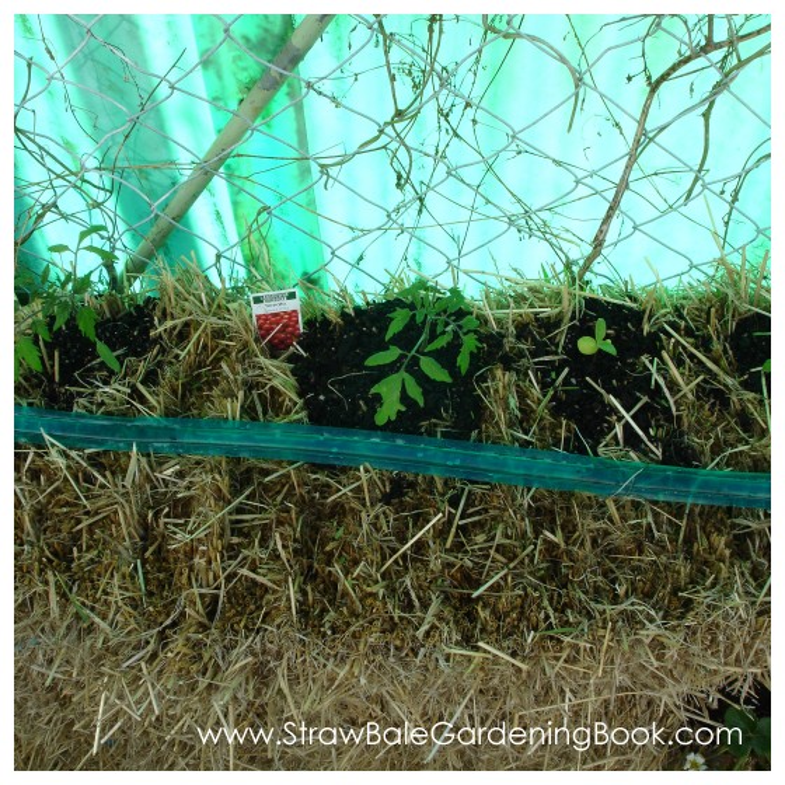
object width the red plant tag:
0.05 m
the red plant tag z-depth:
1.47 m
